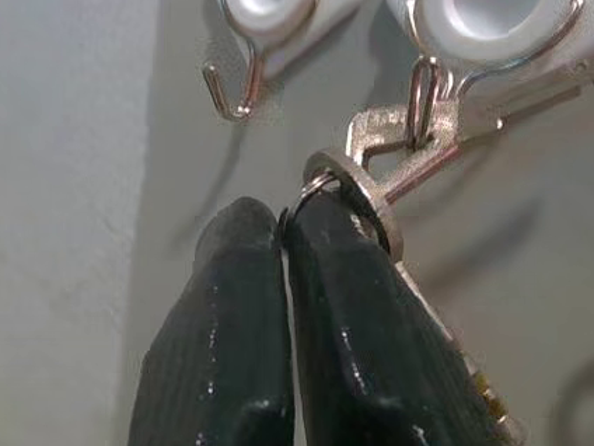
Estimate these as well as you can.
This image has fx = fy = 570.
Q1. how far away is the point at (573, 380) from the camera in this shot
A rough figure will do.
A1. 12 cm

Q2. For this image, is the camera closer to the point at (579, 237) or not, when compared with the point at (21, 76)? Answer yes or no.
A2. yes

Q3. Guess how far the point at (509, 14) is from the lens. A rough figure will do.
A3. 11 cm

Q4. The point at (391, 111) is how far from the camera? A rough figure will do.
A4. 12 cm

